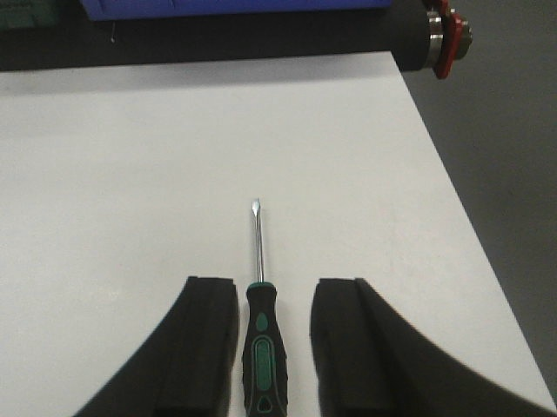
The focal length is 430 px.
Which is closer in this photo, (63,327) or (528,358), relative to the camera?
(528,358)

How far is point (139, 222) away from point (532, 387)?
35.8 cm

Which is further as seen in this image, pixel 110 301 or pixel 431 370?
pixel 110 301

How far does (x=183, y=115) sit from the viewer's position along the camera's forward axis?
0.541m

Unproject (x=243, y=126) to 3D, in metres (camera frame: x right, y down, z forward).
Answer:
(-0.043, -0.082, 0.524)

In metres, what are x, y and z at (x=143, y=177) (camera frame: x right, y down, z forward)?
(-0.147, -0.018, 0.470)

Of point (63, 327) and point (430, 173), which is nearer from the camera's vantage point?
point (63, 327)

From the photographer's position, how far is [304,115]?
20.98 inches

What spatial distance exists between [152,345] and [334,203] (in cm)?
36.0

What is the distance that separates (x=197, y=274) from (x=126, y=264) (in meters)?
0.067

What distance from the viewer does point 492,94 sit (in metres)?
1.819

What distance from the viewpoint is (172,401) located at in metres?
0.070

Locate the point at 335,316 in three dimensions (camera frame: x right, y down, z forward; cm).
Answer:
(1.2, 2.7, 9.5)

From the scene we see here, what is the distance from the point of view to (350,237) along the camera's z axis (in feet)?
1.336

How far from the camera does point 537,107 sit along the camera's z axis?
1.749 m

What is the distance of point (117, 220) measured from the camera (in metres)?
0.431

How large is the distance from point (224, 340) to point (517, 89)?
2.072 meters

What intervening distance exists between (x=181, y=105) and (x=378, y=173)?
10.49 inches

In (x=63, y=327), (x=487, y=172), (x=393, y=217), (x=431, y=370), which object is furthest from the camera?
(x=487, y=172)

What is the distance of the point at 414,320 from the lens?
351 millimetres

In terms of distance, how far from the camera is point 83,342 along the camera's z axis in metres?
0.347

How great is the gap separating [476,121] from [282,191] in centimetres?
150.1

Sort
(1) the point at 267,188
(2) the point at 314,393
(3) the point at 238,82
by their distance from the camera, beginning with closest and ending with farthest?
(2) the point at 314,393 → (1) the point at 267,188 → (3) the point at 238,82
